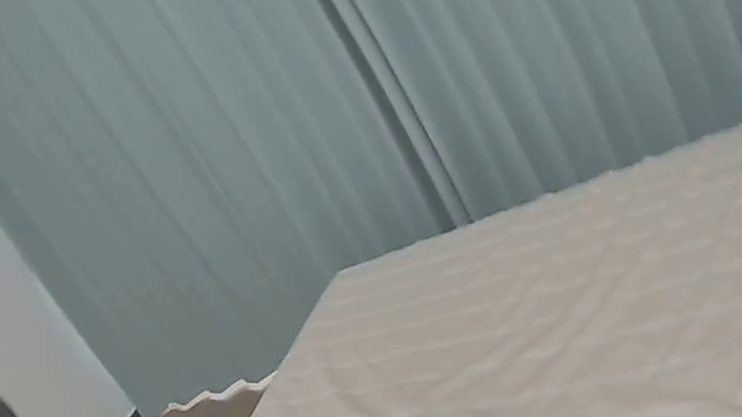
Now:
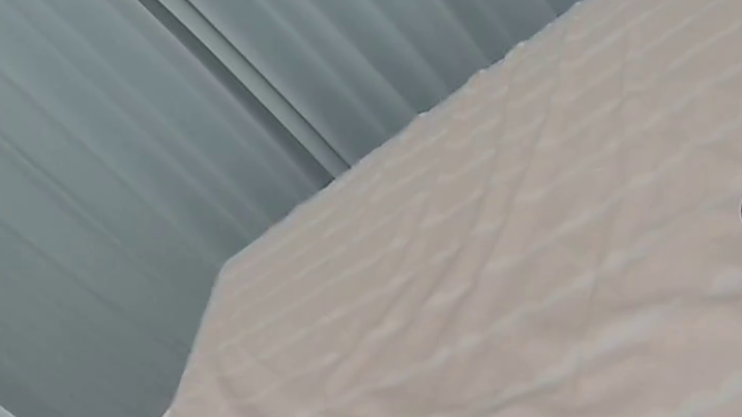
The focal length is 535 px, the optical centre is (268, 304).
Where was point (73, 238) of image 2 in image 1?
[202, 210]
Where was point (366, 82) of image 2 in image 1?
[506, 150]
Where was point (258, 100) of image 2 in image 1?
[405, 139]
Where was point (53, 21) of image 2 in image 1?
[243, 17]
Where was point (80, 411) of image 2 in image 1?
[155, 367]
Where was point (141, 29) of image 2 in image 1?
[320, 47]
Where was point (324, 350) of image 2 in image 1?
[428, 369]
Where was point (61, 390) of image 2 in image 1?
[144, 341]
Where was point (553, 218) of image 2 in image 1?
[637, 318]
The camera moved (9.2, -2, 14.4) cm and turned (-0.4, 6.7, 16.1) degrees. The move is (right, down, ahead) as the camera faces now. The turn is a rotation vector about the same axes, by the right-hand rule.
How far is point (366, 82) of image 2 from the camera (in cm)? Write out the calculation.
Same point in image 1: (506, 150)
Lens distortion: too large to triangulate
Estimated depth: about 114.2 cm
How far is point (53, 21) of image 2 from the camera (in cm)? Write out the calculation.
Same point in image 1: (243, 17)
Lens distortion: too large to triangulate
Estimated depth: about 114.8 cm
